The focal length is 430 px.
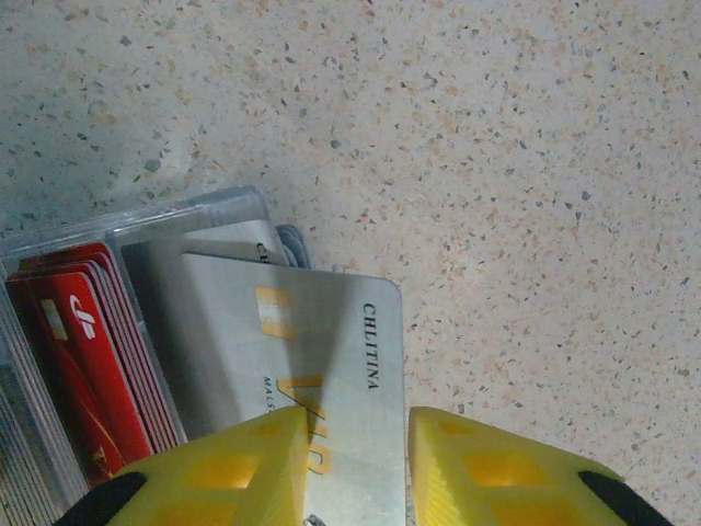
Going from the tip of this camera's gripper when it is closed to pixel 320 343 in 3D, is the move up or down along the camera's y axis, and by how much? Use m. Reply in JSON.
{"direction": "up", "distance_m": 0.020}

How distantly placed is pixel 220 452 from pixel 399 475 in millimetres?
35

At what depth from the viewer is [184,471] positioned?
0.065 meters

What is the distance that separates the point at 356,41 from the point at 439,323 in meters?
0.112

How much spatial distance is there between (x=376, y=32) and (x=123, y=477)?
0.500 feet

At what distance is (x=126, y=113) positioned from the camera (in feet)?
0.455

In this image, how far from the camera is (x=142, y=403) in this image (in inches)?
3.86

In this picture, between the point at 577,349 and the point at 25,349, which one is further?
the point at 577,349

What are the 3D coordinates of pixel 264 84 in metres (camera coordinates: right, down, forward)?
(-0.030, -0.063, 0.147)

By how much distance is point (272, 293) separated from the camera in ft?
0.280

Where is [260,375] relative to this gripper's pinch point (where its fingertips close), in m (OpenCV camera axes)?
(-0.022, -0.011, 0.002)

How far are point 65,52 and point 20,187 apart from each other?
45 mm

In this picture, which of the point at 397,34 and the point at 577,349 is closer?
the point at 397,34

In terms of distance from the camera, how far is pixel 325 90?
152 millimetres

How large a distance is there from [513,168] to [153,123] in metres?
0.135

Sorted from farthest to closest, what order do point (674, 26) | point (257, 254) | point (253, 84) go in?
point (674, 26), point (253, 84), point (257, 254)

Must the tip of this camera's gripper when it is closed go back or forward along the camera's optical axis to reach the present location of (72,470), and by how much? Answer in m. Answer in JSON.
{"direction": "forward", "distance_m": 0.020}

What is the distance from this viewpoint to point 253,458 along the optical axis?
0.070 m

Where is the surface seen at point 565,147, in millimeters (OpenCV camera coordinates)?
(89, -50, 177)

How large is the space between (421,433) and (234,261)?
49 millimetres

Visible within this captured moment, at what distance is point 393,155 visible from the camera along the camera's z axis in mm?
161

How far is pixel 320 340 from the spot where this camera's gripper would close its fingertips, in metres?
0.025

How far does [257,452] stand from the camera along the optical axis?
0.071m

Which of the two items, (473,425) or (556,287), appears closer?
(473,425)

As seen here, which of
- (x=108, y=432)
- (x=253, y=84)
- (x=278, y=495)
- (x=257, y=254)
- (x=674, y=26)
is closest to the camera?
(x=278, y=495)

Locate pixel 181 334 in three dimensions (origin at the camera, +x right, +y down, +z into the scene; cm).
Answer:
(-4.2, 1.6, 10.5)

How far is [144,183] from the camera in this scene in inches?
5.64
